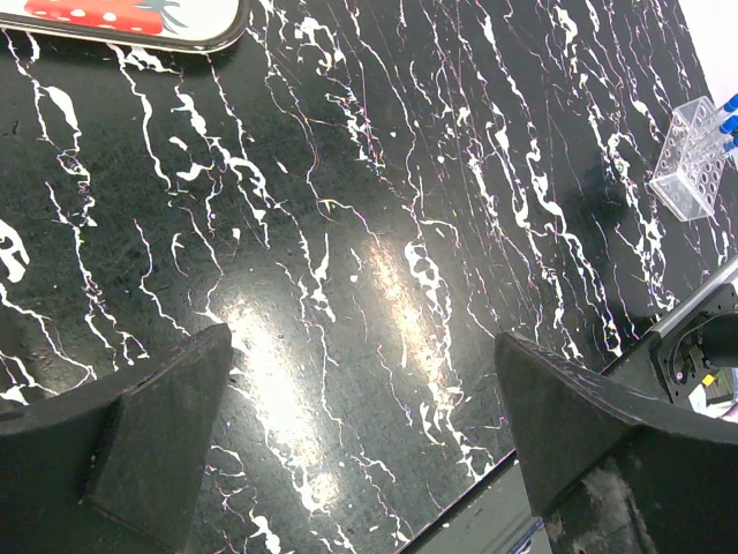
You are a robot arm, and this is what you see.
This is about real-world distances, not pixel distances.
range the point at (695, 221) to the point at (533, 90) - 30.1 centimetres
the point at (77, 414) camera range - 7.4 centimetres
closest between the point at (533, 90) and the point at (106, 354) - the point at (106, 354)
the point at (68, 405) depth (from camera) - 8.0 centimetres
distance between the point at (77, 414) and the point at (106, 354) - 21.3 centimetres
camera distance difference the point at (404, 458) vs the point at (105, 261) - 7.7 centimetres
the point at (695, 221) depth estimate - 57.1 centimetres
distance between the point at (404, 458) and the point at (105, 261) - 24.6 centimetres
